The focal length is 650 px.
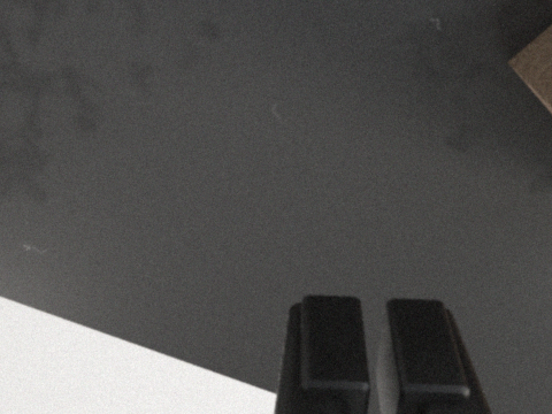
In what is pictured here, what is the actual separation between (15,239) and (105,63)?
69 mm

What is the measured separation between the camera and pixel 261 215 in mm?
209

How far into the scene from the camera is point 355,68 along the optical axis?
18.5 cm

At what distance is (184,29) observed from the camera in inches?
7.16

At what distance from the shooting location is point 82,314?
0.23m

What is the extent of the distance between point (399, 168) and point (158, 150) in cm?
7.4

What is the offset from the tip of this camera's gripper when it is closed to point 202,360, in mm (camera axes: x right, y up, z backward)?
(-38, -40, -159)

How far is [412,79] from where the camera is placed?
18.6 cm

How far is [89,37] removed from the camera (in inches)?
7.26

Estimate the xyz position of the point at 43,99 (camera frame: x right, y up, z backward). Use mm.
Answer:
(-68, 31, -194)

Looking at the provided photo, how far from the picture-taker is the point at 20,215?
213mm

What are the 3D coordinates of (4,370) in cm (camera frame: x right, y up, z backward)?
(-10.0, -6.0, -24.6)

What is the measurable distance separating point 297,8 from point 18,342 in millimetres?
154

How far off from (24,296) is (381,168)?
129 millimetres

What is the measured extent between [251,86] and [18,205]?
84 millimetres

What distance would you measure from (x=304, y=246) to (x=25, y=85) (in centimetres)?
9.7

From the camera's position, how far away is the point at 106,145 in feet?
0.66

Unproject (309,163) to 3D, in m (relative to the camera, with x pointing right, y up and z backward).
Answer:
(0.010, 0.013, -0.200)

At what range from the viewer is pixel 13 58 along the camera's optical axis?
18.8 cm
